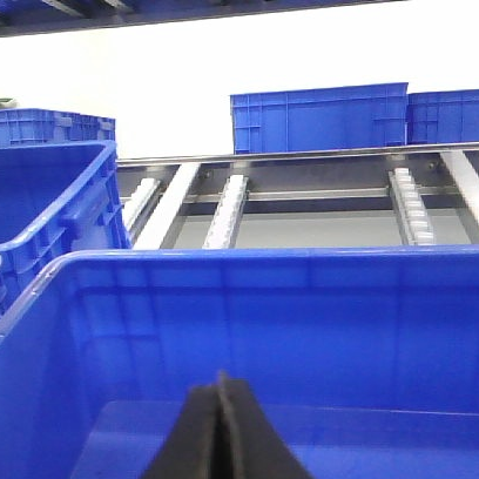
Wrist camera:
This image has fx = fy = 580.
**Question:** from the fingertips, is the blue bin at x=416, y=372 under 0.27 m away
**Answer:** No.

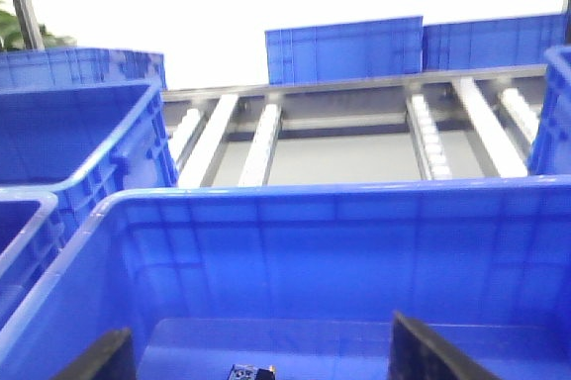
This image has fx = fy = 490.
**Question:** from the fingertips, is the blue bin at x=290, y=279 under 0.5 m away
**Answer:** Yes.

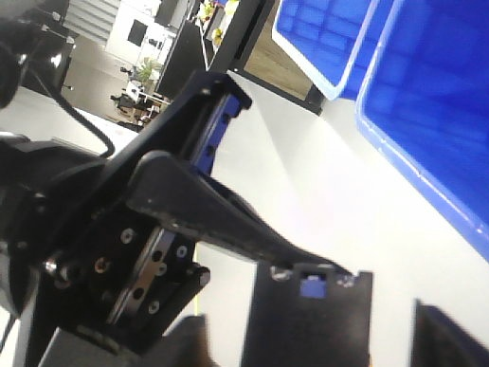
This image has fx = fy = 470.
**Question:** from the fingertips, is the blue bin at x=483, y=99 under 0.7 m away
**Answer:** Yes.

